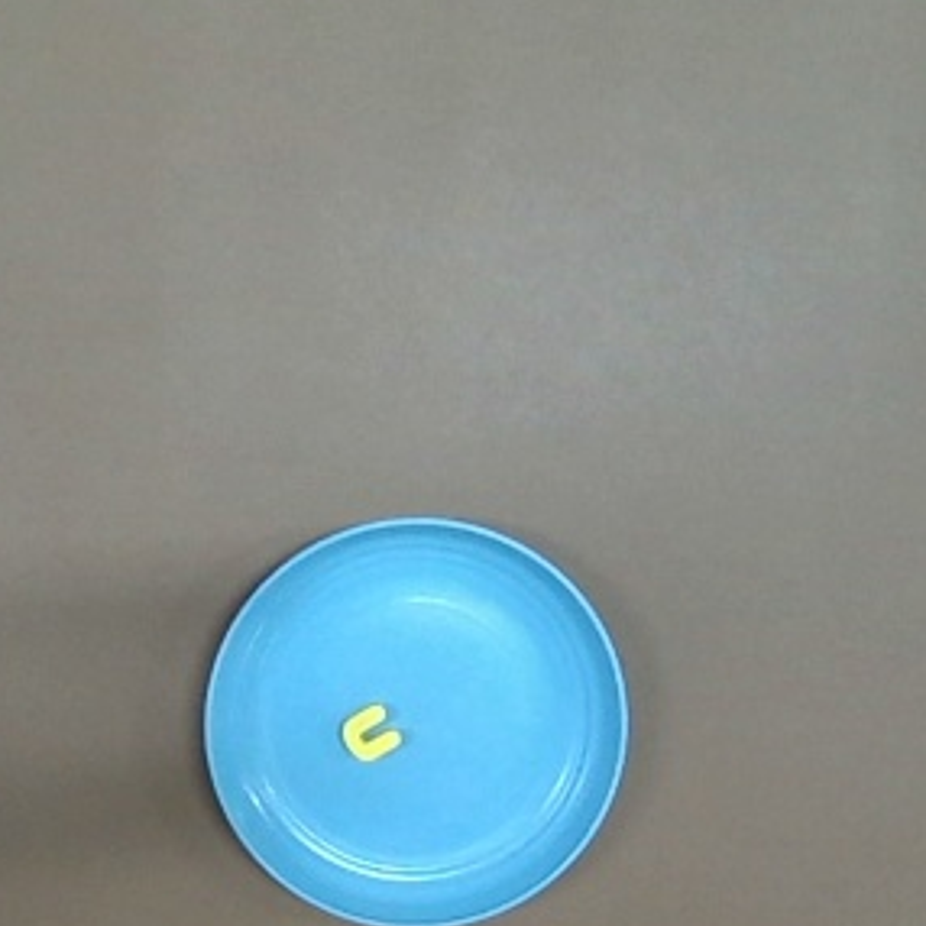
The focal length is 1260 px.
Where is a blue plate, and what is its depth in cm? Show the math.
Location: (416, 713)
Edge pixels: (205, 723), (626, 723)
Apparent size = 626 - 205 = 421 px
Real size ~ 19.8 cm
Distance from the camera = focal length * real size / apparent size = 1260 * 19.8 / 421 = 59.3 cm
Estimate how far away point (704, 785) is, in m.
0.62
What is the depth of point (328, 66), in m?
0.56
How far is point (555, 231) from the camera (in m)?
0.57
